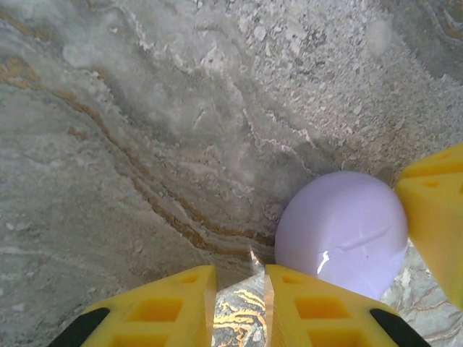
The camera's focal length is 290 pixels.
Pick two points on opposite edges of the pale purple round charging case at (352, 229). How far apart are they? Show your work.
Actual size ≈ 4.3 cm
Edge pixels: (288, 206), (405, 249)
Apparent size = √((405 − 288)² + (249 − 206)²) = 125 px
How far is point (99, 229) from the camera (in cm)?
7.9
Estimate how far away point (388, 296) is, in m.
0.128
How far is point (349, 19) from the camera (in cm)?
9.6
